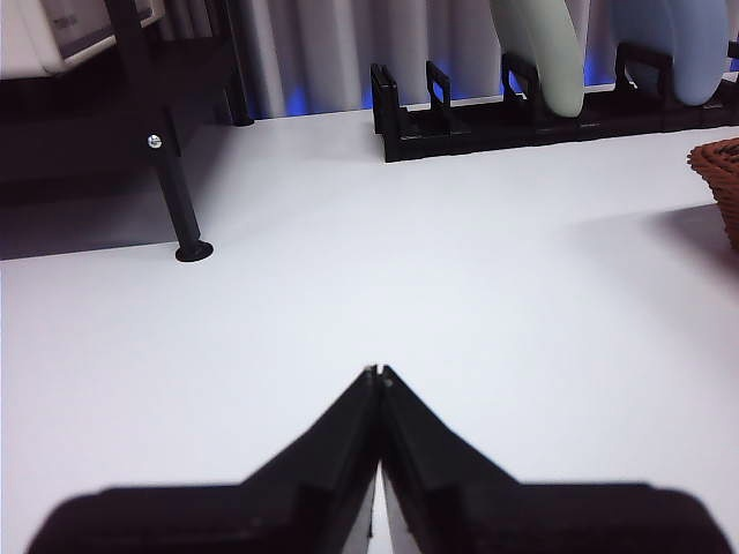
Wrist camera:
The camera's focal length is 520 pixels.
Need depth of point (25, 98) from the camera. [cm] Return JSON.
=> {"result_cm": 38.3}
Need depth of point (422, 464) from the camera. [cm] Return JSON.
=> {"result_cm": 8.3}
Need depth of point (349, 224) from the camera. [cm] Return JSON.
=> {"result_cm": 43.9}
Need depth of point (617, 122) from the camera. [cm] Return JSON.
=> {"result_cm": 57.0}
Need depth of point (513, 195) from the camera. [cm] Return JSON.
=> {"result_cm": 46.7}
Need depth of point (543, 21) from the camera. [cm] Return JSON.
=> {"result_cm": 48.5}
